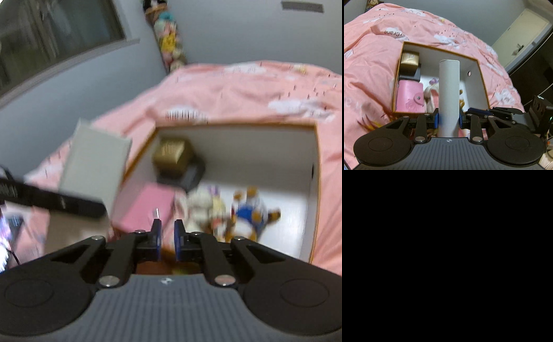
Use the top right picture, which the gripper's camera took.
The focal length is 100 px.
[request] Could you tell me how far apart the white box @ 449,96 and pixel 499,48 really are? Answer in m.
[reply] Roughly 2.748 meters.
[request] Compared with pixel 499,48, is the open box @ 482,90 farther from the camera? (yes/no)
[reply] No.
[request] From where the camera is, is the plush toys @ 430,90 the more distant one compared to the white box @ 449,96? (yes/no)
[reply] Yes.
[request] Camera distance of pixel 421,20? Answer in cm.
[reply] Roughly 55.2 centimeters.
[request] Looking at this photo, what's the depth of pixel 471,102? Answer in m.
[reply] Roughly 0.400 meters.
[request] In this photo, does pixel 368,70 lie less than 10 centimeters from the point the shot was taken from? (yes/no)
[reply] No.
